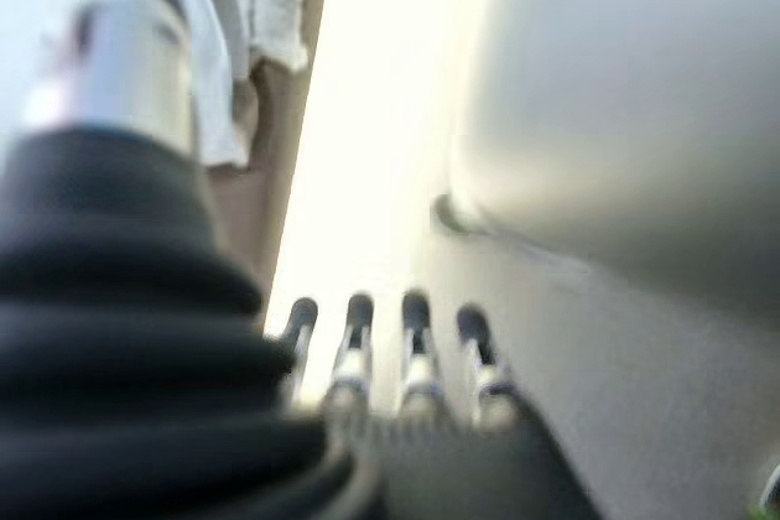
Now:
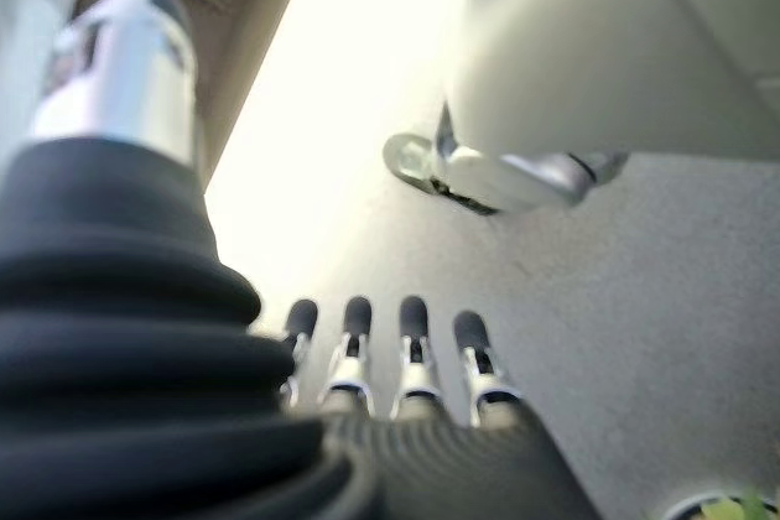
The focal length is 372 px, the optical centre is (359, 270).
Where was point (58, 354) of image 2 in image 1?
on the gripper
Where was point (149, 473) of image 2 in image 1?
on the gripper
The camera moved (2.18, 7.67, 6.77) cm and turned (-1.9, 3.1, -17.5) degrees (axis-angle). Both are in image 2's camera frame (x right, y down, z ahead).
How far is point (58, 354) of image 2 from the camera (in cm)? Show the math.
Same point in image 1: it moves with the camera, so can't triangulate
Depth by eye ≈ 4.5 cm
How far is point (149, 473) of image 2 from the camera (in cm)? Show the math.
Same point in image 1: it moves with the camera, so can't triangulate
Depth by eye ≈ 4.8 cm
